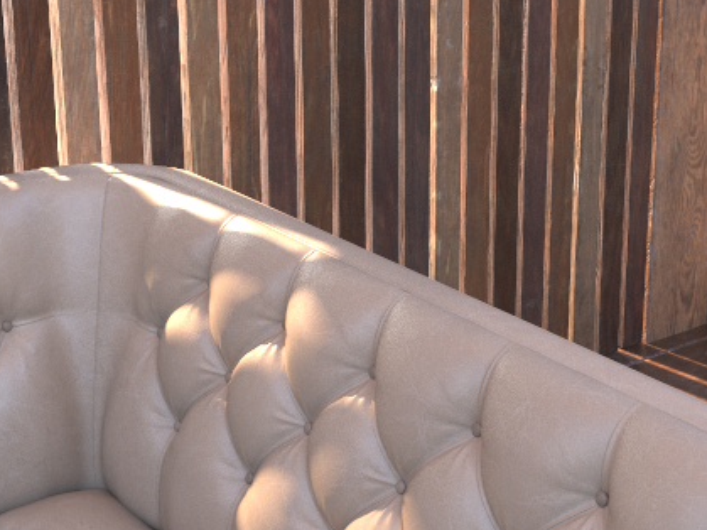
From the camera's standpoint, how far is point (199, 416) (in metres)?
2.56

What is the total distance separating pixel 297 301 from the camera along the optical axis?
237cm

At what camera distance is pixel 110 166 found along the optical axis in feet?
9.50

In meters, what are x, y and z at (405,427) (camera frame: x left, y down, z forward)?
(-0.07, 0.23, 2.13)

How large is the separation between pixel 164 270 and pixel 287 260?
12.7 inches

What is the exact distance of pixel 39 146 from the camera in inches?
117

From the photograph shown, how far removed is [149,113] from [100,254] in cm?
41

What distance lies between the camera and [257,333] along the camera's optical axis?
247cm

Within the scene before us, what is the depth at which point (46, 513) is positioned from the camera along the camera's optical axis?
272cm

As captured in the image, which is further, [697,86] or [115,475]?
[697,86]

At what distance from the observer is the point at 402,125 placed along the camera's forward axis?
3.52 metres

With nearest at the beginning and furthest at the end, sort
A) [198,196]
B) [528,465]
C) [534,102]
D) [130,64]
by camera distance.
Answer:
[528,465]
[198,196]
[130,64]
[534,102]

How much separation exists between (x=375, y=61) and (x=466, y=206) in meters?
0.49

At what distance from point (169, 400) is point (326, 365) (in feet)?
1.52

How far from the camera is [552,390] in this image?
1951mm

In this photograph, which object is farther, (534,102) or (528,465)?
(534,102)

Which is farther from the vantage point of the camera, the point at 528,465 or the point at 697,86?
the point at 697,86

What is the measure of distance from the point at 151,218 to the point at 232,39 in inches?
23.0

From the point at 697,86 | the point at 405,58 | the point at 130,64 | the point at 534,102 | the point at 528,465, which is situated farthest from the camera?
the point at 697,86

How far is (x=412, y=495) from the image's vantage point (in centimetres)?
212

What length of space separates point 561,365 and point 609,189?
207 centimetres

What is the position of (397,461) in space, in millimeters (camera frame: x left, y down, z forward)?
(-63, 281, 2170)

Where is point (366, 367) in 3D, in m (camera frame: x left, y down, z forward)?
(-0.02, 0.15, 2.27)
